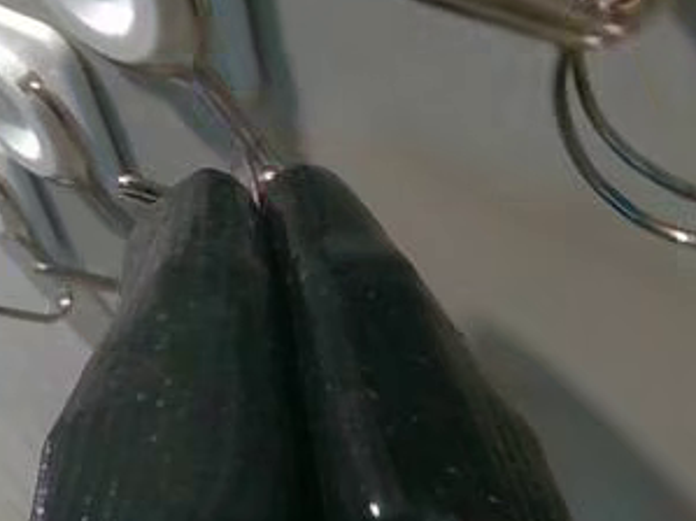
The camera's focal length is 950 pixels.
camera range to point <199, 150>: 5.6 in
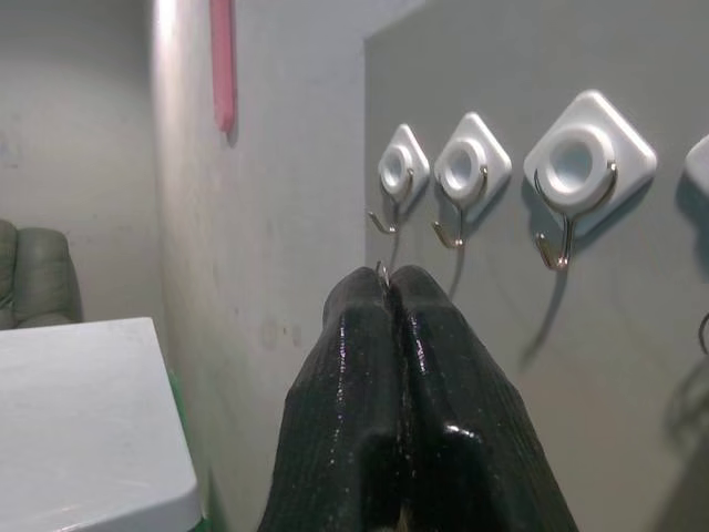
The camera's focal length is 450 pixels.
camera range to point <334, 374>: 2.5 in
